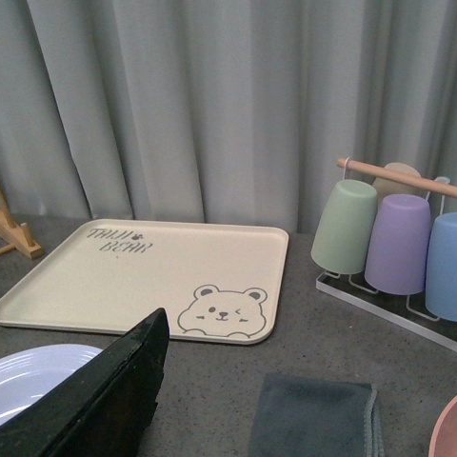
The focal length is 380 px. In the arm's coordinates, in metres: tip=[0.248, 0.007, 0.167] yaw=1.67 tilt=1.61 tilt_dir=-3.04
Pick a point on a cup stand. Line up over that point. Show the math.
Cup stand: pixel (406, 311)
Spot straight below the gripper: below the image
Error right in the image ≈ 0.144 m
Error up in the image ≈ 0.312 m
Image right, in the arm's axes = (cos(yaw), sin(yaw)) = (cos(1.67), sin(1.67)) = (-0.099, 0.995)
Image up, in the arm's axes = (-sin(yaw), cos(yaw)) = (-0.995, -0.099)
Move = error right × image right + error up × image up = 0.144 × (-0.099, 0.995) + 0.312 × (-0.995, -0.099) = (-0.325, 0.112) m
Target = tip + move = (0.248, 0.007) + (-0.325, 0.112) = (-0.077, 0.119) m
Distance to move = √((-0.325)² + 0.112²) = 0.344 m
Lined up before the move (within 0.02 m)? 0.344 ≥ 0.02, so no
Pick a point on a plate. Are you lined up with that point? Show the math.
Plate: pixel (16, 380)
Spot straight below the gripper: below the image
Error right in the image ≈ -0.296 m
Error up in the image ≈ 0.197 m
Image right, in the arm's axes = (cos(yaw), sin(yaw)) = (cos(1.67), sin(1.67)) = (-0.099, 0.995)
Image up, in the arm's axes = (-sin(yaw), cos(yaw)) = (-0.995, -0.099)
Move = error right × image right + error up × image up = -0.296 × (-0.099, 0.995) + 0.197 × (-0.995, -0.099) = (-0.167, -0.314) m
Target = tip + move = (0.248, 0.007) + (-0.167, -0.314) = (0.081, -0.307) m
Distance to move = √((-0.167)² + (-0.314)²) = 0.356 m
Lined up (within 0.02 m)? 0.356 ≥ 0.02, so no
